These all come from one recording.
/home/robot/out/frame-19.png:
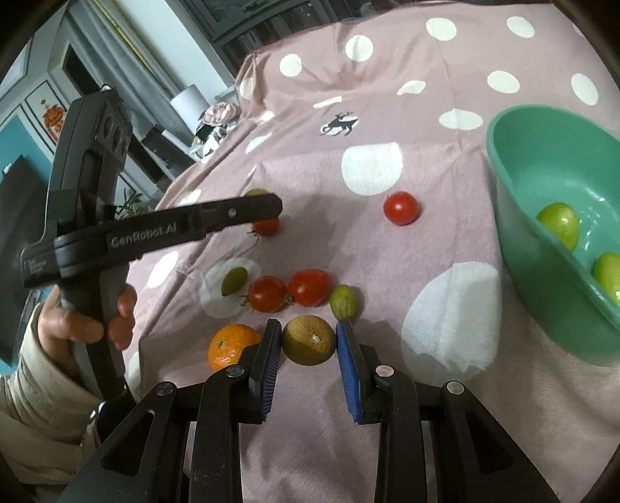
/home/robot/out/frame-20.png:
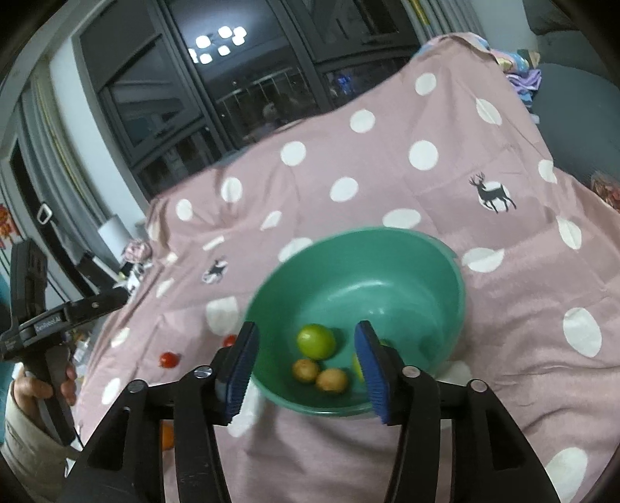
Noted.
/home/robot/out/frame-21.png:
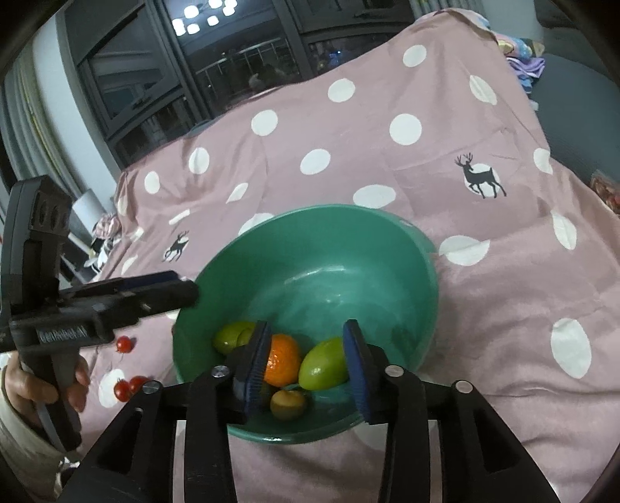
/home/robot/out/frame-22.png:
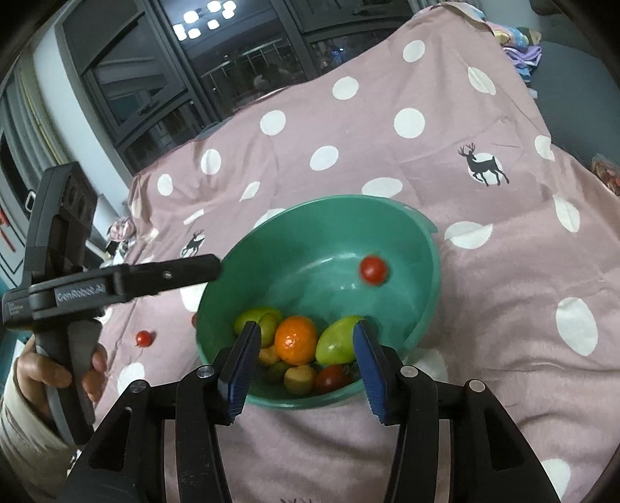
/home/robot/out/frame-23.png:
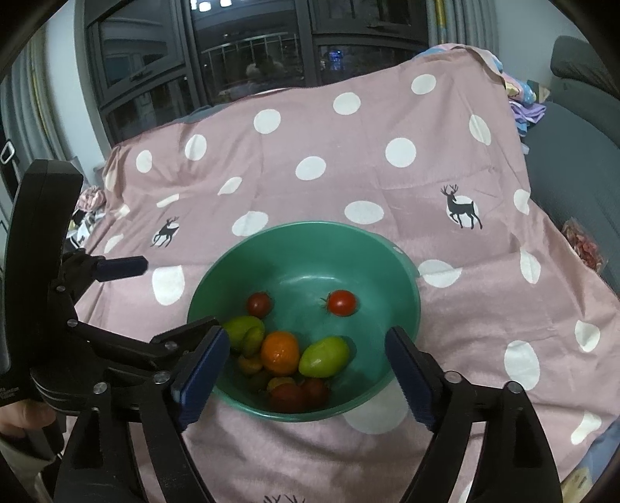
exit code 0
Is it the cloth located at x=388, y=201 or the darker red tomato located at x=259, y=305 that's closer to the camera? The darker red tomato is nearer the lens.
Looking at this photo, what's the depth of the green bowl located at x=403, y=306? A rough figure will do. Roughly 20 centimeters from the viewpoint.
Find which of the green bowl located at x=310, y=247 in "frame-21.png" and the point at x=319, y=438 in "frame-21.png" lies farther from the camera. Farther: the green bowl located at x=310, y=247 in "frame-21.png"
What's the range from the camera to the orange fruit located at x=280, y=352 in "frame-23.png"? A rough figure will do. I'd say 20 centimeters.
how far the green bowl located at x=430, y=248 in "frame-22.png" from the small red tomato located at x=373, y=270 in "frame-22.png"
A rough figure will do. Close to 8 centimeters.
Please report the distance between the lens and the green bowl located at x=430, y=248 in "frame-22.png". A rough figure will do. The depth is 15 centimeters.
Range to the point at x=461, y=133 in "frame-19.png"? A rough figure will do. It's about 22 centimeters away.
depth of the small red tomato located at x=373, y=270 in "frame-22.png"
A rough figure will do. 23 centimeters, roughly.
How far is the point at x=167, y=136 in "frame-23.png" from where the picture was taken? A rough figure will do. Somewhere near 51 centimeters.
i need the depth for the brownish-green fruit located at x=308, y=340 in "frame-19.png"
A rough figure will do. Estimated at 11 centimeters.
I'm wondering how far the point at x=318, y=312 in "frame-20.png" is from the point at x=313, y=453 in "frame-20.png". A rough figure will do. ~17 centimeters
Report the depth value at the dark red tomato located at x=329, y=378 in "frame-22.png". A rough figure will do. Its depth is about 17 centimeters.
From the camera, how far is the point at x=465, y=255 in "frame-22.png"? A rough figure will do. 22 centimeters from the camera.
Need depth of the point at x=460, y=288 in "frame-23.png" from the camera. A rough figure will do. It's about 26 centimeters away.
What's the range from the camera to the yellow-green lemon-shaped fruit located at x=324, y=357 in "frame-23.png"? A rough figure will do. Roughly 20 centimeters from the viewpoint.
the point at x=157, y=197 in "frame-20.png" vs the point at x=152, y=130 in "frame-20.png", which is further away It would be the point at x=152, y=130 in "frame-20.png".
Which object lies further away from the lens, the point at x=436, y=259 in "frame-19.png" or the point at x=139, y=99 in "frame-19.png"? The point at x=139, y=99 in "frame-19.png", it's more distant.
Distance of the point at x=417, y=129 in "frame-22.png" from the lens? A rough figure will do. It's about 38 centimeters away.
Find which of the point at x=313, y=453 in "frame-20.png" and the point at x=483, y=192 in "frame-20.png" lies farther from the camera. The point at x=483, y=192 in "frame-20.png" is the more distant one.
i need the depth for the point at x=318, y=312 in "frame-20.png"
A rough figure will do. The camera is 29 centimeters from the point at x=318, y=312 in "frame-20.png".
